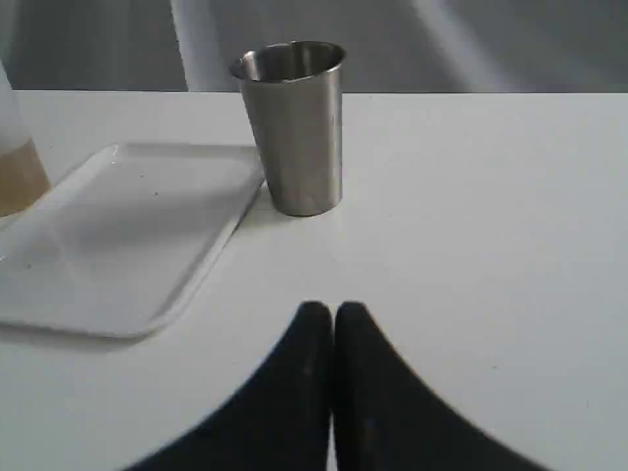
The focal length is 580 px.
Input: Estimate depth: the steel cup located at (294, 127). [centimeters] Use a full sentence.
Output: In this image, the depth of the steel cup located at (294, 127) is roughly 43.7 centimetres.
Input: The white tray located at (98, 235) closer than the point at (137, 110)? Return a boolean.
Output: true
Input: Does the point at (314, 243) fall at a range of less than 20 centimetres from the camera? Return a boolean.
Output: false
